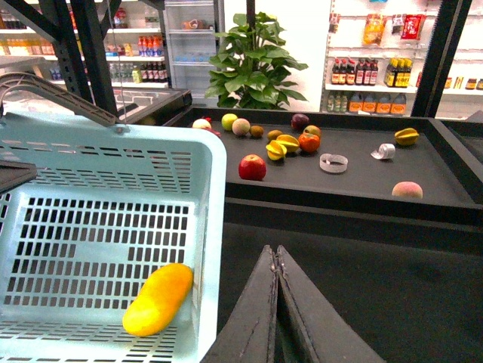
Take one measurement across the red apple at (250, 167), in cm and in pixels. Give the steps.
Physical size ≈ 8.8 cm
Edge pixels: (238, 167), (265, 167)
Size in the image = 265 - 238 = 27 px
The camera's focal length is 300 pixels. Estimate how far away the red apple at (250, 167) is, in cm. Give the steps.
Depth = focal length · physical size / size in the image = 300 · 8.8 / 27 = 97.8 cm
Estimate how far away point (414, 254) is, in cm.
69.8
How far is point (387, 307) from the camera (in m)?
0.58
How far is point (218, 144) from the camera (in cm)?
36.2
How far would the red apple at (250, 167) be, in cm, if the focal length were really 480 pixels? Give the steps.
Depth = focal length · physical size / size in the image = 480 · 8.8 / 27 = 156.4 cm
